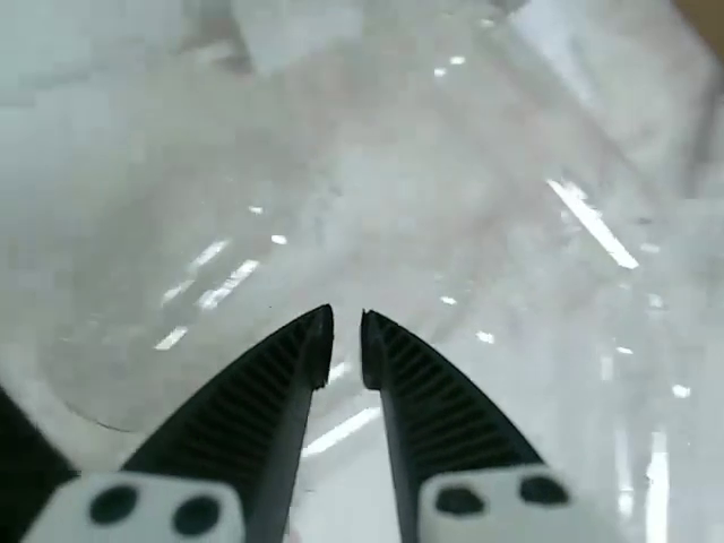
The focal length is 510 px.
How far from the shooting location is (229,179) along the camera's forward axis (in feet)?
0.62

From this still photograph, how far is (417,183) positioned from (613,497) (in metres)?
0.16

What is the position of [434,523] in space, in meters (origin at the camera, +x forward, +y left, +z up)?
(0.070, -0.009, -0.034)

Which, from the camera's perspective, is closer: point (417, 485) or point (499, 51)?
point (417, 485)

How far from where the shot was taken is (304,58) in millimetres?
186

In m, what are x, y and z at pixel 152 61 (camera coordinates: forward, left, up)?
(0.180, 0.077, 0.074)

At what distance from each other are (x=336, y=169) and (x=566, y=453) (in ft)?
0.50

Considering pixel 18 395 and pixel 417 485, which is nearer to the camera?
pixel 417 485

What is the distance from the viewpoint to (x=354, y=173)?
0.19 meters

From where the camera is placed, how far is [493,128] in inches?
7.79

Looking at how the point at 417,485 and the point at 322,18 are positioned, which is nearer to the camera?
the point at 417,485

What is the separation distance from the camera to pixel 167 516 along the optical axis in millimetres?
69

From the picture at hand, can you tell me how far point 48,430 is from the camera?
192 millimetres

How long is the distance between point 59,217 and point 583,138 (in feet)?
0.65

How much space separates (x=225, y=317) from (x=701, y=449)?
0.698 ft

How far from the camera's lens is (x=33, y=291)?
18.5cm

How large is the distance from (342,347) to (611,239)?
118 millimetres

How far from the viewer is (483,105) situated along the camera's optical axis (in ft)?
0.65

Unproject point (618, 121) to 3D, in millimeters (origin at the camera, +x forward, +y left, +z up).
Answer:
(205, -98, 60)

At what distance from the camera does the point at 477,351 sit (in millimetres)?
208

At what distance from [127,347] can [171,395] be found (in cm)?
2.4
